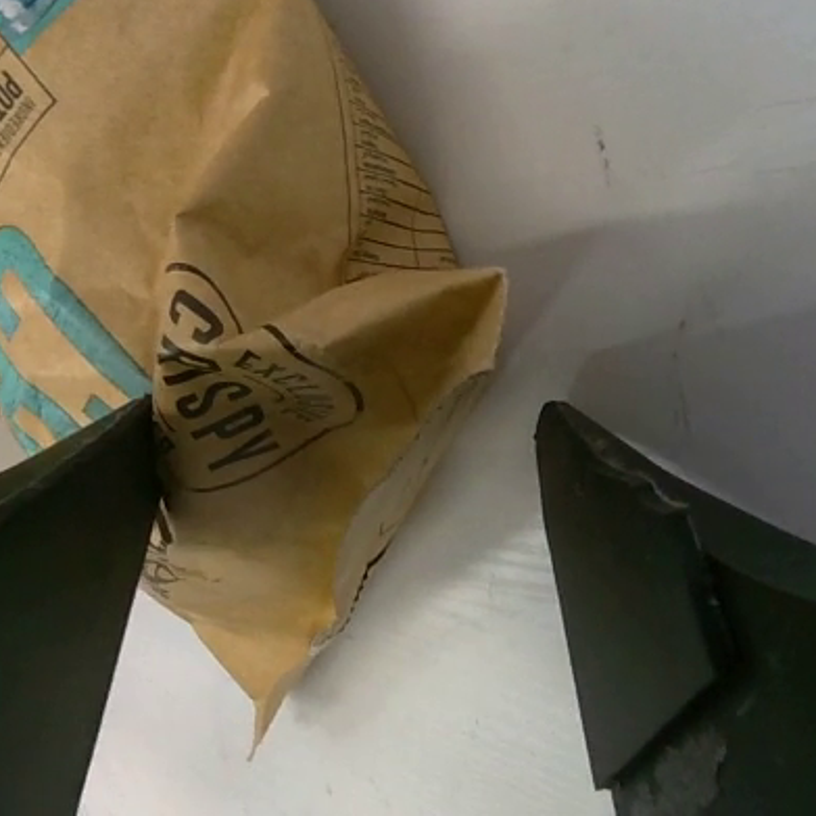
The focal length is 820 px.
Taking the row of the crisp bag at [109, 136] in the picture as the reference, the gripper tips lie below it.
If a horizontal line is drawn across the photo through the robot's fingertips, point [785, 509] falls below it.
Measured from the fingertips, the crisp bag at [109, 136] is 67 mm away.
